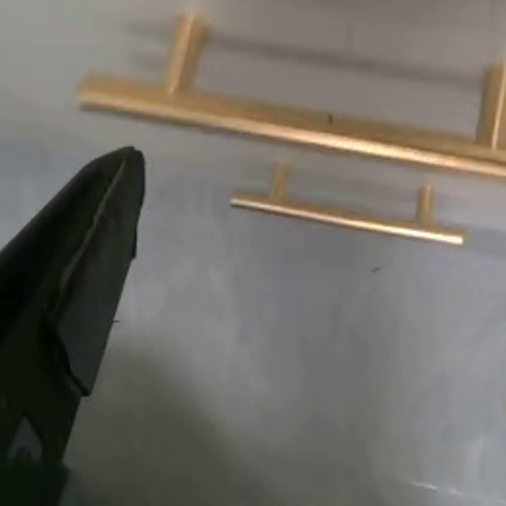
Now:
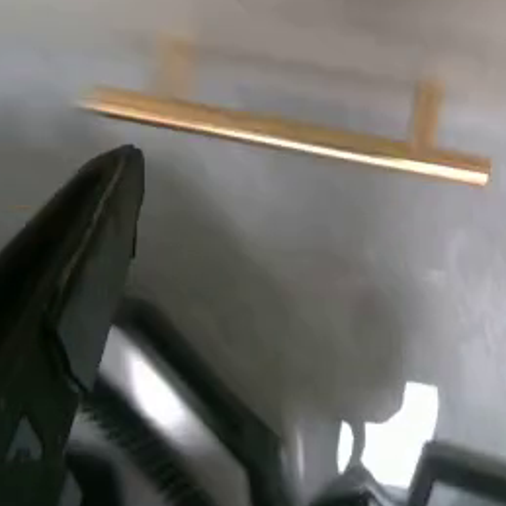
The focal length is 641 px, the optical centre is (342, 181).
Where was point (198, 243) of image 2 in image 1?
[178, 449]
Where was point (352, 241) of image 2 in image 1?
[355, 447]
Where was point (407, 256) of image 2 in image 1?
[419, 466]
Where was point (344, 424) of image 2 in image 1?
out of view
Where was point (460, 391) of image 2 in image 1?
out of view
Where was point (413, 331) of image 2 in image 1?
out of view
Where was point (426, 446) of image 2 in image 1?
out of view
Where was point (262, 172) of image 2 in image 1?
[254, 366]
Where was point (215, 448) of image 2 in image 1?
out of view
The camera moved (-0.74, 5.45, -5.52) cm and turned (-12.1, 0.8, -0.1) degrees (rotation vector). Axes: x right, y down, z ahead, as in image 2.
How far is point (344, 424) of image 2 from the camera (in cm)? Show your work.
In image 1: out of view, so can't triangulate
Depth by eye ~ 69.6 cm
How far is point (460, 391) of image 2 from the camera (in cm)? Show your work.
In image 1: out of view, so can't triangulate
Depth by eye ~ 69.2 cm
